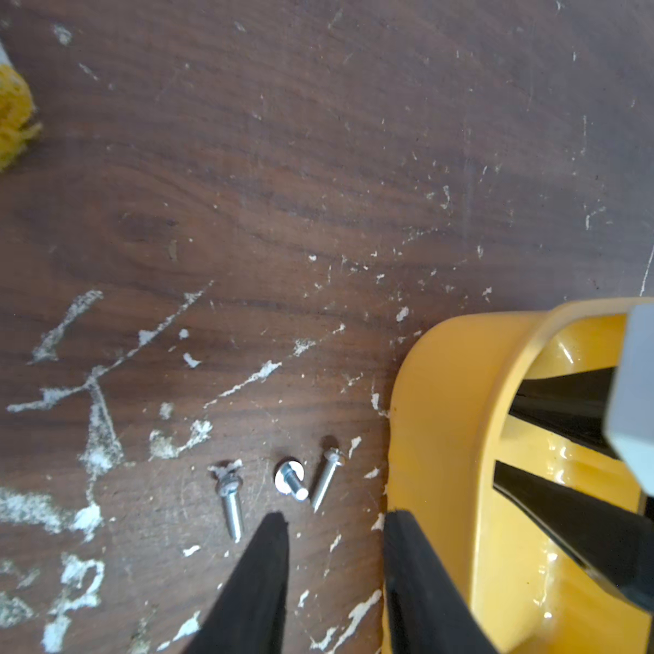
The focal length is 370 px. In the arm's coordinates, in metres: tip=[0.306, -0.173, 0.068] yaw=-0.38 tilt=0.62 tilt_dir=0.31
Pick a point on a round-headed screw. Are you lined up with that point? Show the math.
Round-headed screw: at (227, 486)
Going straight down, the gripper lands at: (262, 449)
Gap right in the image: about -0.015 m
Gap up in the image: about -0.008 m
Image right, in the arm's axes = (cos(yaw), sin(yaw)) = (cos(-0.38), sin(-0.38)) = (0.929, -0.371)
Image up, in the arm's axes = (-sin(yaw), cos(yaw)) = (0.371, 0.929)
Move = gap right * image right + gap up * image up = -0.015 * (0.929, -0.371) + (-0.008) * (0.371, 0.929) = (-0.017, -0.002) m
Goal = tip + move = (0.306, -0.173) + (-0.017, -0.002) = (0.289, -0.175) m
Distance to move = sqrt((-0.017)^2 + (-0.002)^2) = 0.017 m
Lined up (within 0.02 m)? 0.017 < 0.02, so yes
